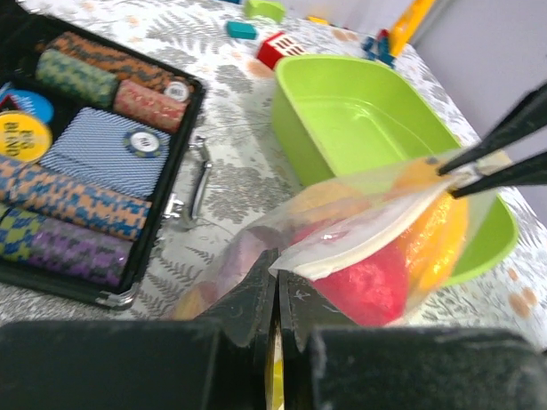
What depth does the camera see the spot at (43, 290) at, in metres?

0.288 m.

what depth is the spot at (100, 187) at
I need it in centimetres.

33.1 cm.

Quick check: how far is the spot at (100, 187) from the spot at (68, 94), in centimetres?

13.2 cm.

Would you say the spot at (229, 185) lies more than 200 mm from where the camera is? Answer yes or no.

Yes.

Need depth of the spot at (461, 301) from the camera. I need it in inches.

19.8 in.

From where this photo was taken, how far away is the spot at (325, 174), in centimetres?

42.9 cm.

